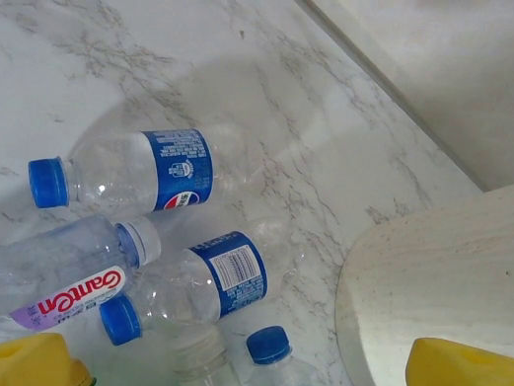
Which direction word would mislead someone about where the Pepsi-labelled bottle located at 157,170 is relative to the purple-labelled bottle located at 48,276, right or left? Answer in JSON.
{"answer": "left"}
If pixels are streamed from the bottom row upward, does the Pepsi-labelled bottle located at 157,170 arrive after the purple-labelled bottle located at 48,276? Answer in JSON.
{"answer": "yes"}
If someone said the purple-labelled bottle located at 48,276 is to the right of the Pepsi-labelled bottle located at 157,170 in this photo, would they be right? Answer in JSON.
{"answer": "no"}
